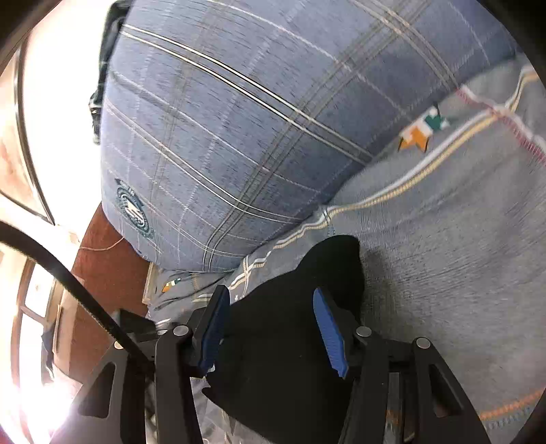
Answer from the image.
farther from camera (the point at (166, 302) vs the blue plaid pillow at (239, 137)) - The point at (166, 302)
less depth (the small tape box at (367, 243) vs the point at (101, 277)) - No small tape box in this image
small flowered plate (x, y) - Small flowered plate not found
